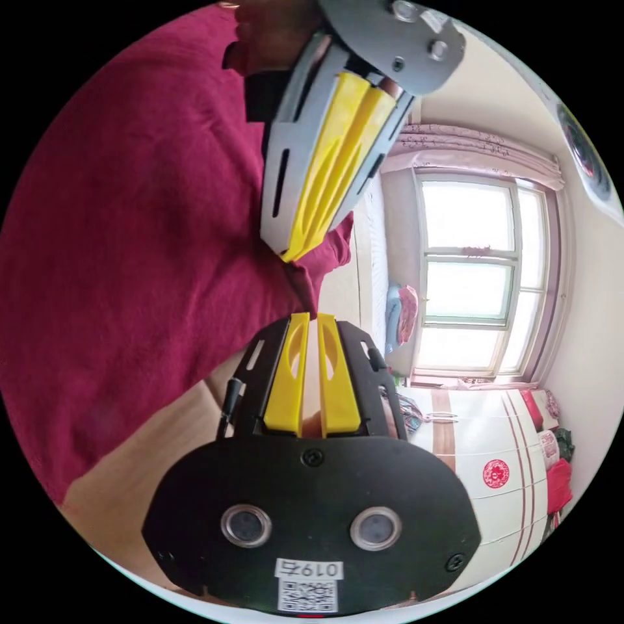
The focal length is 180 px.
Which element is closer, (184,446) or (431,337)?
(184,446)

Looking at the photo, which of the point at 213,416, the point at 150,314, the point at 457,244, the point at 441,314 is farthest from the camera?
the point at 441,314

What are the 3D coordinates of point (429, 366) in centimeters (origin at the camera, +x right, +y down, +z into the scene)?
(277.2, 120.7, 371.6)

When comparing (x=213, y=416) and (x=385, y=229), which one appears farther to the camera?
(x=385, y=229)

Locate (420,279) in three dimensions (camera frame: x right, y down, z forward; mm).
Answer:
(1910, -656, 2873)

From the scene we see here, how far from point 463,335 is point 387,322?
7.496 feet

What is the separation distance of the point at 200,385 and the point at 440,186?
4.067 m

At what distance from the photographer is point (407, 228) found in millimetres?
2616

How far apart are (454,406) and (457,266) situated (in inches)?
105.44

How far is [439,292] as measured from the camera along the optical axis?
122.57 inches

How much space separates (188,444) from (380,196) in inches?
114.00

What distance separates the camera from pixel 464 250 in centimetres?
257.8

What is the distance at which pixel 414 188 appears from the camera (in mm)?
2281

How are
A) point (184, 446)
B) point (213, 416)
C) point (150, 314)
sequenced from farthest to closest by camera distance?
point (213, 416)
point (184, 446)
point (150, 314)

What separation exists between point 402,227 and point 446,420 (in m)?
3.405

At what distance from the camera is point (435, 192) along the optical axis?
241.0 cm

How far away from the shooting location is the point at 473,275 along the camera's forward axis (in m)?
2.710

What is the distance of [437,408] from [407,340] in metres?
1.511

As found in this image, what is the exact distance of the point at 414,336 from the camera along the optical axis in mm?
3308

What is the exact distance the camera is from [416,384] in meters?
3.445

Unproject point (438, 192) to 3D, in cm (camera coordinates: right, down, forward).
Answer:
(227.8, -225.6, 238.5)

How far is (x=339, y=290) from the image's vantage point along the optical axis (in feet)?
1.948

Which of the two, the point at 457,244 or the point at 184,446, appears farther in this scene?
the point at 457,244
